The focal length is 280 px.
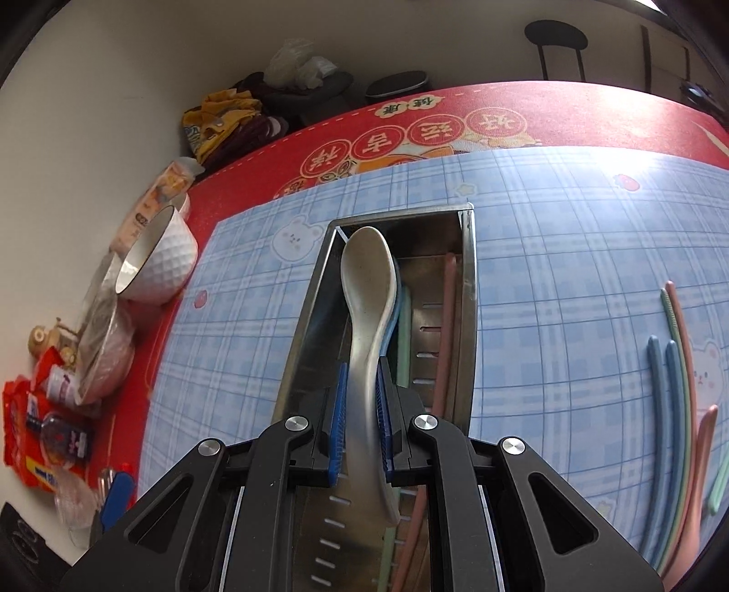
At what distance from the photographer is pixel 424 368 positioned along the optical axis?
0.155 meters

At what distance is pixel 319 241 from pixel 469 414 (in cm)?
19.4

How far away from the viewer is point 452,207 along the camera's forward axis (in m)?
0.152

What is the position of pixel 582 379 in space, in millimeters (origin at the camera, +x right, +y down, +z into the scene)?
(120, 41, 113)

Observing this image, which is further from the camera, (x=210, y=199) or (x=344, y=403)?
(x=210, y=199)

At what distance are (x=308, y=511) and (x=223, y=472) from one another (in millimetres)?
113

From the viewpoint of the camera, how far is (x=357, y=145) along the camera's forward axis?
1.022ft

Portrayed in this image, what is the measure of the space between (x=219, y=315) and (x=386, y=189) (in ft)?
0.665

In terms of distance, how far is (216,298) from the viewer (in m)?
0.275

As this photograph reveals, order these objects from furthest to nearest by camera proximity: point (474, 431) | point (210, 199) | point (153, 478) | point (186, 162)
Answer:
point (186, 162) > point (210, 199) > point (153, 478) > point (474, 431)

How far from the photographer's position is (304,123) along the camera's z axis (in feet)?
2.640

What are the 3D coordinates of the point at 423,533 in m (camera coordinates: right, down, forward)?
(0.034, 0.120, 0.107)

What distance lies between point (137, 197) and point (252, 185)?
48.4 centimetres

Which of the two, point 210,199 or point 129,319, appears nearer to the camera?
point 129,319

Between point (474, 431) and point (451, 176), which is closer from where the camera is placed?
point (474, 431)

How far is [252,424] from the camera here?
0.600 feet

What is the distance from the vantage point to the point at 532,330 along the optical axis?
0.139 meters

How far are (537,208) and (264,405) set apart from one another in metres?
0.249

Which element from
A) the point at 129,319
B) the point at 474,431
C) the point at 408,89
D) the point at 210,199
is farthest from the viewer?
the point at 408,89

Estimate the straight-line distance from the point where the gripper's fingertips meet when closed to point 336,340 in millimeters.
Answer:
55

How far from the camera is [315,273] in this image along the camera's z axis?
0.559ft

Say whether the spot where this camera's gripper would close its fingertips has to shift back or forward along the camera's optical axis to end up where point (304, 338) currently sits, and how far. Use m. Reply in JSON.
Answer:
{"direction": "forward", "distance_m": 0.022}

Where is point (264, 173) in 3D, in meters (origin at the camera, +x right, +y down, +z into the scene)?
(-0.146, -0.199, 0.385)

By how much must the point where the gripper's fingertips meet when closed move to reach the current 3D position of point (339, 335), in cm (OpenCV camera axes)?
(-1.4, -1.5, 5.4)

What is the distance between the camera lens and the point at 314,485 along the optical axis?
2.51 inches

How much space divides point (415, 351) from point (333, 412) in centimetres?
8.9

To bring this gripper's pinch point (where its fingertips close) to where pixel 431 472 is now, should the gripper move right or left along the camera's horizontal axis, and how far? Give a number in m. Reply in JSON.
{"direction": "right", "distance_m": 0.017}
